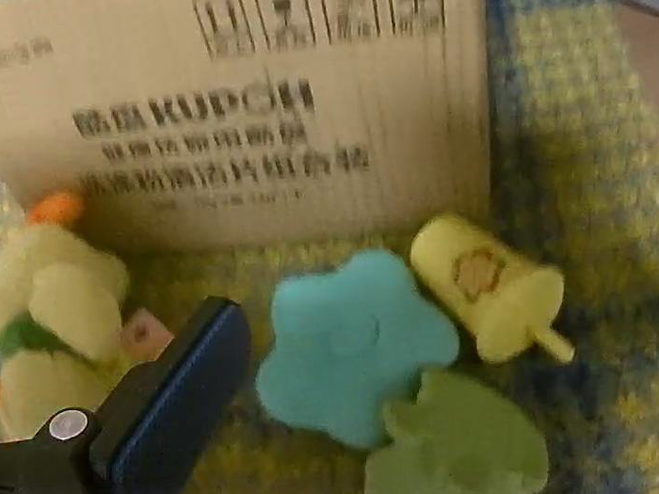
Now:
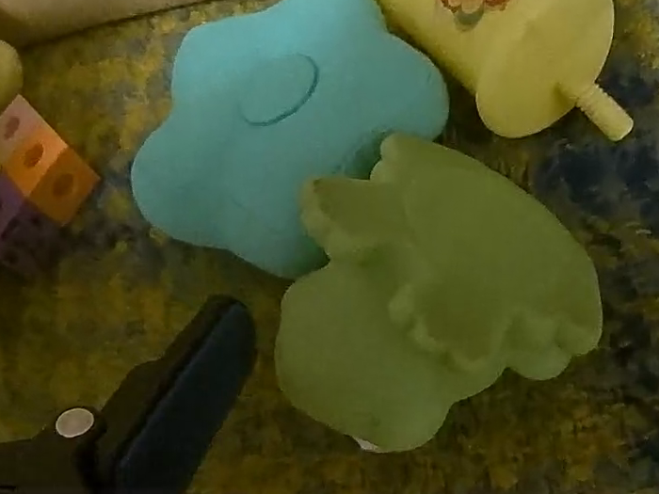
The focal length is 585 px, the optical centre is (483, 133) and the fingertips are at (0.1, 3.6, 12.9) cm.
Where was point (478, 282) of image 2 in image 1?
[480, 456]
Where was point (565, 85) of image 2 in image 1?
[532, 329]
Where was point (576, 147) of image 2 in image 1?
[539, 365]
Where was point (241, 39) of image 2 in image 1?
[322, 295]
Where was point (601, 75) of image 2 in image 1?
[556, 318]
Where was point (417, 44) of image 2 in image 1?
[438, 302]
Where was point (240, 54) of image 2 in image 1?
[323, 305]
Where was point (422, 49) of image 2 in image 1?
[441, 306]
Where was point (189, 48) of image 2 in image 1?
[284, 296]
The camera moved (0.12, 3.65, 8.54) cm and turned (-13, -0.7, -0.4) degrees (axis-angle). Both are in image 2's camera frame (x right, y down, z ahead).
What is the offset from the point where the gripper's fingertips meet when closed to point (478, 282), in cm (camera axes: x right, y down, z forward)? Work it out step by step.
Match in image 1: (480, 456)
Lens distortion: too large to triangulate
Depth by eye ≈ 9.4 cm
Right of the camera = (x − centre x) × depth ÷ focal length = (478 − 483) × 9.4 ÷ 585 = -0.1 cm
Down from the camera = (y − centre y) × depth ÷ focal length = (282 − 133) × 9.4 ÷ 585 = 2.4 cm
From the fingertips = (right, down, depth) − fingertips = (-0.1, 2.4, 9.4) − (0.1, 3.6, 12.9) = (-0.2, -1.2, -3.5) cm
Between the fingers? no
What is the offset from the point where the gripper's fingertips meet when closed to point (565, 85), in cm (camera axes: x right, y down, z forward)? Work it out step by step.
Match in image 1: (532, 329)
Lens distortion: too large to triangulate
Depth by eye ≈ 13.6 cm
Right of the camera = (x − centre x) × depth ÷ focal length = (565 − 483) × 13.6 ÷ 585 = 1.9 cm
Down from the camera = (y − centre y) × depth ÷ focal length = (85 − 133) × 13.6 ÷ 585 = -1.1 cm
From the fingertips = (right, down, depth) − fingertips = (1.9, -1.1, 13.6) − (0.1, 3.6, 12.9) = (1.8, -4.7, 0.7) cm
Between the fingers? no
